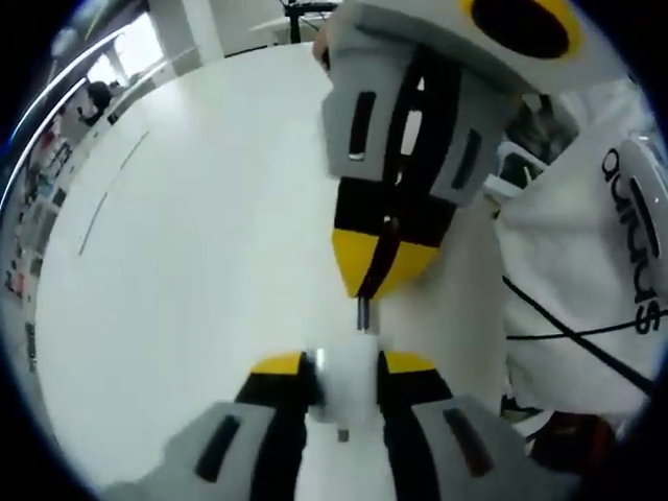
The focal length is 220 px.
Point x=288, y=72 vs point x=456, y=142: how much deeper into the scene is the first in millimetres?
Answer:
239mm farther.
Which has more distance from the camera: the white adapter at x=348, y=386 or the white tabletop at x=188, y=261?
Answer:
the white tabletop
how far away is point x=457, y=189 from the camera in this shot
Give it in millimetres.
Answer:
83mm or so.
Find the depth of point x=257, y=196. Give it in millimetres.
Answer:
It's 181mm away.
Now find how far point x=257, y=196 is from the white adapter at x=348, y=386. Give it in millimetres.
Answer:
My estimate is 163mm.
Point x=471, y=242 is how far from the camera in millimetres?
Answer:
Approximately 155mm.
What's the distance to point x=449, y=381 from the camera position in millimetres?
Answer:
115mm from the camera.
